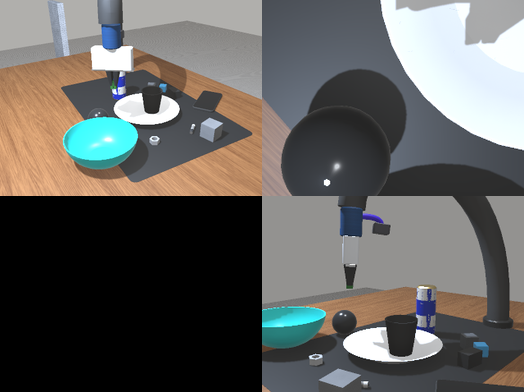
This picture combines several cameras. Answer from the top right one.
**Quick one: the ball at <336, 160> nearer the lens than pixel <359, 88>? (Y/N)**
Y

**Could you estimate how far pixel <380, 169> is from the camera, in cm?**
About 22.8 cm

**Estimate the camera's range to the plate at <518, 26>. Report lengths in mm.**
About 254 mm

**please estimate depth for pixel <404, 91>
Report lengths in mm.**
About 270 mm

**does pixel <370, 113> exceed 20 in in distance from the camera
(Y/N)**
N

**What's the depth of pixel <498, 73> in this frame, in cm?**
About 25.9 cm

